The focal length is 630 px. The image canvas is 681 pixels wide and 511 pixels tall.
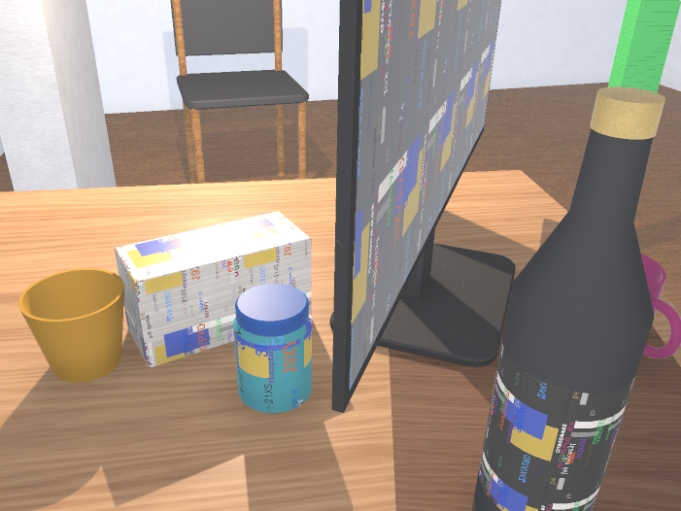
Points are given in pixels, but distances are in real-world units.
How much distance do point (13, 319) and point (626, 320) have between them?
581mm

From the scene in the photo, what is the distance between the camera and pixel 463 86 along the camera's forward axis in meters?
0.630

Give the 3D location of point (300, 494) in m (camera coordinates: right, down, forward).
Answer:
(-0.029, 0.175, 0.457)

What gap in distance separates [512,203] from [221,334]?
0.513 meters

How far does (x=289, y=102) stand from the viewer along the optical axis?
7.277ft

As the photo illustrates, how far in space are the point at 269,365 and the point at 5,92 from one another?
1.338 m

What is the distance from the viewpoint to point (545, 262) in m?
0.335

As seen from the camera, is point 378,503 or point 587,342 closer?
point 587,342

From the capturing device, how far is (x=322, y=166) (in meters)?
2.883

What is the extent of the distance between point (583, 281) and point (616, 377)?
5.9 cm

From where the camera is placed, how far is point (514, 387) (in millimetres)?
361

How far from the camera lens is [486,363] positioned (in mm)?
588

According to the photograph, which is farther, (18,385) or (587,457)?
(18,385)

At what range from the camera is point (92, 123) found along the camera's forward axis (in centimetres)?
186.2

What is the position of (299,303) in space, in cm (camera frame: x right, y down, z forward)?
(-3.3, 3.9, 50.5)

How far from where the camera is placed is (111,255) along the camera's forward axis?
761 millimetres

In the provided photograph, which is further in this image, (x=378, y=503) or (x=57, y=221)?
(x=57, y=221)
